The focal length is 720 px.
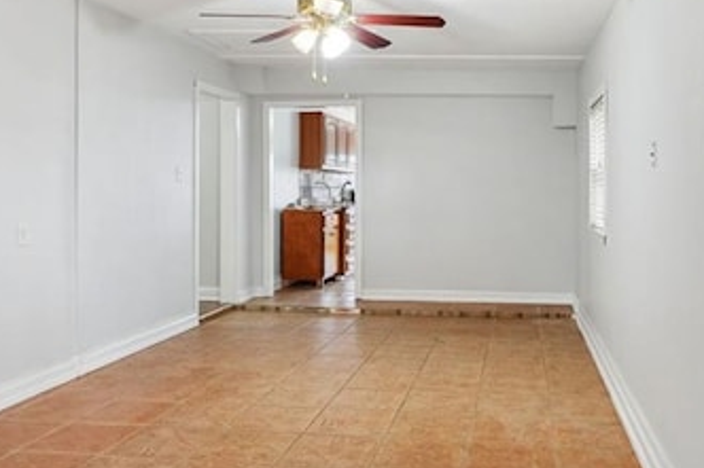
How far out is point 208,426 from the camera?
12.3 ft

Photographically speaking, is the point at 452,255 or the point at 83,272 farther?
the point at 452,255

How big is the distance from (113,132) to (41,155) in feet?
2.42

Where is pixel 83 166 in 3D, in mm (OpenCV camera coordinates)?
(-1679, -436, 4619)

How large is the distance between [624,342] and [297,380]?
1.96 metres

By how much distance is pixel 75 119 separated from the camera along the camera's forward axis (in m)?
4.52

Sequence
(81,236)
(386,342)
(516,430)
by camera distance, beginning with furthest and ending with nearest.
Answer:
(386,342)
(81,236)
(516,430)

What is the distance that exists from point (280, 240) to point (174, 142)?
2739 millimetres

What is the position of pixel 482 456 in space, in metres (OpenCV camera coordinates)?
(0.58, 0.98, 3.25)

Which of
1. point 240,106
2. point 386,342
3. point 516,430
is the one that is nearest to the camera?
point 516,430

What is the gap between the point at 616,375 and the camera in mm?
4151

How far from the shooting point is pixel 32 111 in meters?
4.15

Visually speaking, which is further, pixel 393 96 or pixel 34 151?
pixel 393 96

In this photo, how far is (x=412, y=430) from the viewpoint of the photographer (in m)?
3.61

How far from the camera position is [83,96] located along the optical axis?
4.58 metres

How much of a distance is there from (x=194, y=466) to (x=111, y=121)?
8.51ft

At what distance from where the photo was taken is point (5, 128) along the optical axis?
13.0ft

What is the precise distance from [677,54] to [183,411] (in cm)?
299

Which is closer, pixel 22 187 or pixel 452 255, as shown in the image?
pixel 22 187

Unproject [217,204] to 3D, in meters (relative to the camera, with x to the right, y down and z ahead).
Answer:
(-1.39, -0.32, 7.58)

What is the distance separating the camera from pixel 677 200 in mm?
2611

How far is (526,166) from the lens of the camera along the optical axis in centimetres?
718

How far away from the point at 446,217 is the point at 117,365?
3623mm
